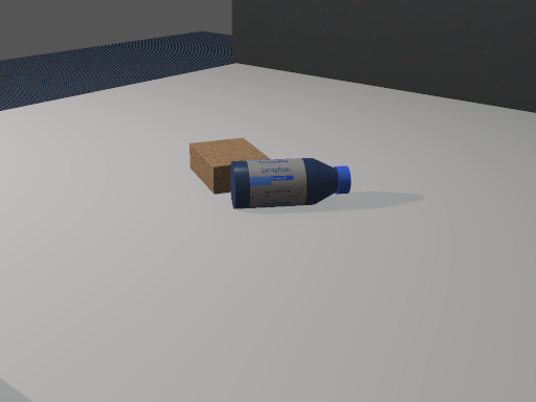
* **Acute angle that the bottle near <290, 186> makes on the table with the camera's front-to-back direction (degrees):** 80
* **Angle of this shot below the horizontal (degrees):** 22
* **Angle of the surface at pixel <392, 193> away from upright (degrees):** 90
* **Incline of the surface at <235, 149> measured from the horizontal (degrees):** 0
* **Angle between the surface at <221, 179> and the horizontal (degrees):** 90
